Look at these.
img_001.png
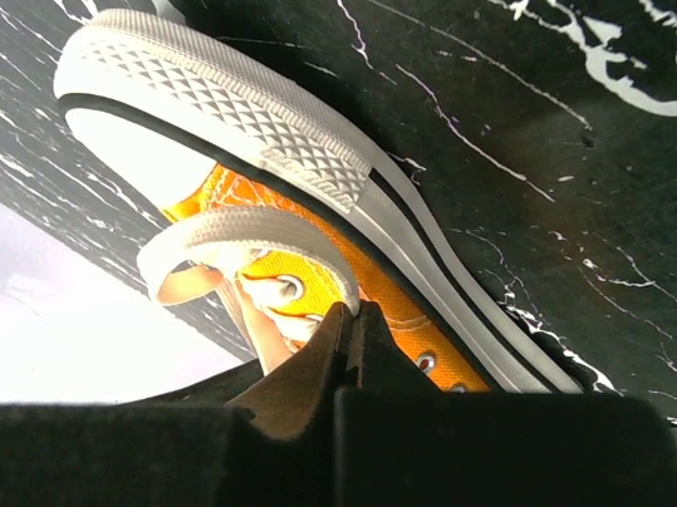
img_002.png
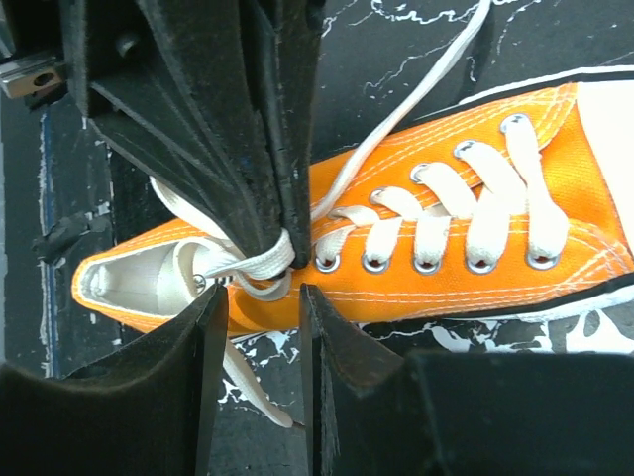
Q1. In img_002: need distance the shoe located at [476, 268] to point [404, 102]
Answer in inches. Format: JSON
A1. {"value_in": 3.5}

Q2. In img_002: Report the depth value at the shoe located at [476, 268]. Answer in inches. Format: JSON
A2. {"value_in": 5.6}

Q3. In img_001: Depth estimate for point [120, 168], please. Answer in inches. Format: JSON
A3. {"value_in": 6.5}

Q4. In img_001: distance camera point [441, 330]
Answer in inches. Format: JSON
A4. {"value_in": 7.1}

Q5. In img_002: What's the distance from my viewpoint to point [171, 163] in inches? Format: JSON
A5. {"value_in": 5.3}

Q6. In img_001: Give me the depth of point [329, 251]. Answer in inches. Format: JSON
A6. {"value_in": 6.0}

